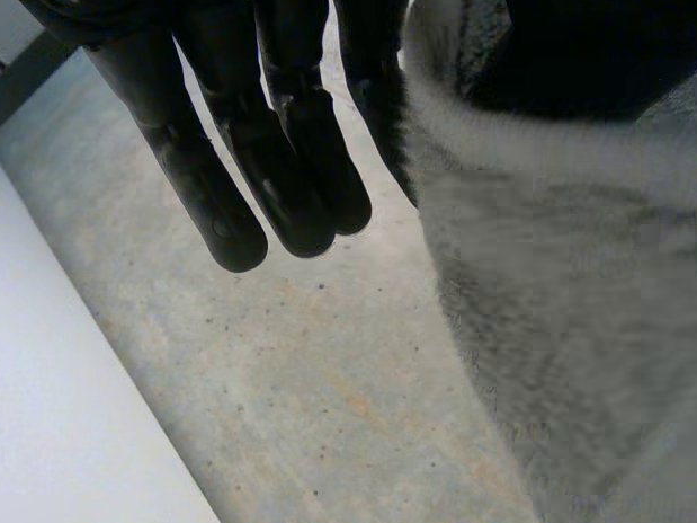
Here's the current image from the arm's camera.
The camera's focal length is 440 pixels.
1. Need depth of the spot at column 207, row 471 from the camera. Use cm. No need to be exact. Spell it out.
fifty-seven centimetres
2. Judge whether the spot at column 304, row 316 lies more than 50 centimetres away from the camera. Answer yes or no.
yes
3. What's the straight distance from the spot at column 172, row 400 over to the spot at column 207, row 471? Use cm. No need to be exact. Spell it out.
twelve centimetres
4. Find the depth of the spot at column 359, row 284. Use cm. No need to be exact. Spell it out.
sixty centimetres
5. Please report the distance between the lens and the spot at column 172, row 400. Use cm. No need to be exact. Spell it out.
sixty-three centimetres
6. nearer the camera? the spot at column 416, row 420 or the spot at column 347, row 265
the spot at column 416, row 420
